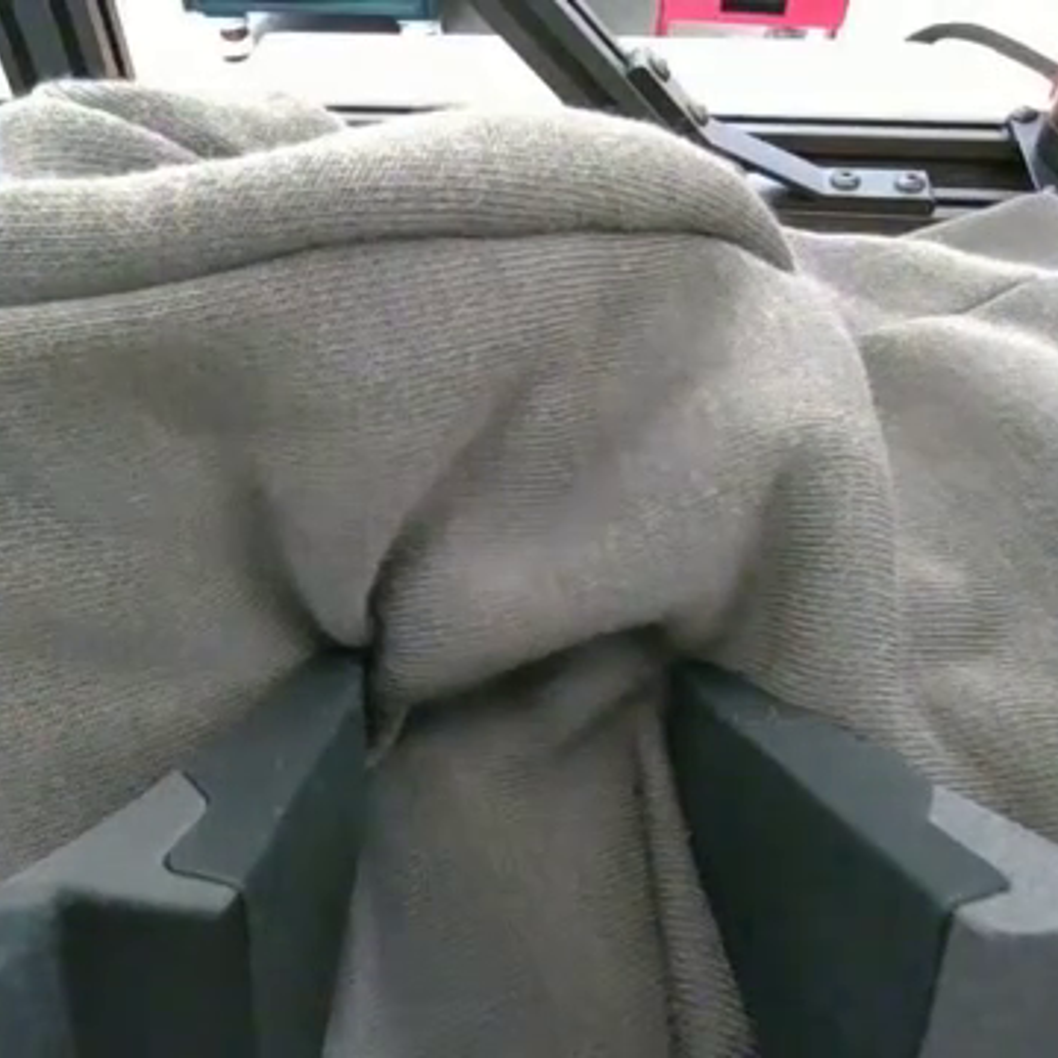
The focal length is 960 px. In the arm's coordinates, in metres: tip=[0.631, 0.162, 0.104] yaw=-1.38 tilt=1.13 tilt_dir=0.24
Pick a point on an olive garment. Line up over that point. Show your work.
Olive garment: pixel (504, 692)
Spot straight below the gripper: (527, 697)
Offset right in the picture ≈ -0.004 m
Offset up in the picture ≈ -0.002 m
Picture right, in the arm's axes = (cos(yaw), sin(yaw)) = (cos(-1.38), sin(-1.38)) = (0.190, -0.982)
Picture up, in the arm's axes = (-sin(yaw), cos(yaw)) = (0.982, 0.190)
Move = offset right · picture right + offset up · picture up = -0.004 · (0.190, -0.982) + (-0.002) · (0.982, 0.190) = (-0.003, 0.004) m
Goal = tip + move = (0.631, 0.162) + (-0.003, 0.004) = (0.628, 0.166) m
Distance to move = √((-0.003)² + 0.004²) = 0.005 m
Lined up to begin with (within 0.02 m)? 0.005 < 0.02, so yes
